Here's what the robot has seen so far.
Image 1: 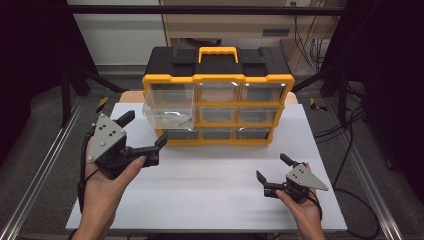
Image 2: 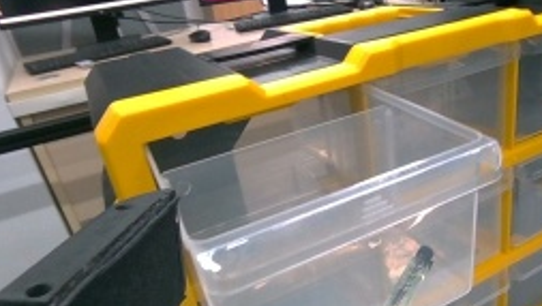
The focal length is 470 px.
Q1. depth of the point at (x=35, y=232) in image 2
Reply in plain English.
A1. The depth at the point at (x=35, y=232) in image 2 is 1.46 m.

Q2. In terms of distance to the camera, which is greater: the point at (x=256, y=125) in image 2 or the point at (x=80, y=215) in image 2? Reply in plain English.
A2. Comparing the point at (x=256, y=125) in image 2 with the point at (x=80, y=215) in image 2, the object at greater depth is the point at (x=80, y=215) in image 2.

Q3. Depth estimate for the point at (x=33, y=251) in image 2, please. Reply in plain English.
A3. The distance between the lens and the point at (x=33, y=251) in image 2 is 1.48 m.

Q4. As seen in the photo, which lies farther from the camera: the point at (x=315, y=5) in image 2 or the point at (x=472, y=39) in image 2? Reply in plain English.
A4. Of the point at (x=315, y=5) in image 2 and the point at (x=472, y=39) in image 2, the more distant from the viewpoint is the point at (x=315, y=5) in image 2.

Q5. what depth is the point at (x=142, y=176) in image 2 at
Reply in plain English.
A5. The z-distance from the camera to the point at (x=142, y=176) in image 2 is 0.22 m.

